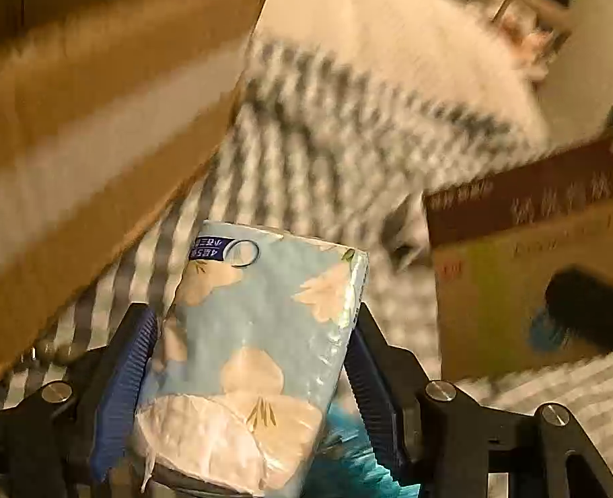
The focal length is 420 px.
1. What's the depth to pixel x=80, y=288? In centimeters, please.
14.9
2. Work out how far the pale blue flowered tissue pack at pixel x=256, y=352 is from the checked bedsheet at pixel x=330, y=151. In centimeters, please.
23.9
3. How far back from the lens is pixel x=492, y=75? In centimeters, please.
42.5
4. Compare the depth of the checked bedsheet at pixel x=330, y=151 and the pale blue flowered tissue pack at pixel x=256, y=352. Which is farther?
checked bedsheet
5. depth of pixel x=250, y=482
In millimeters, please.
81
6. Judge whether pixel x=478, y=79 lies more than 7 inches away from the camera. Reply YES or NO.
YES
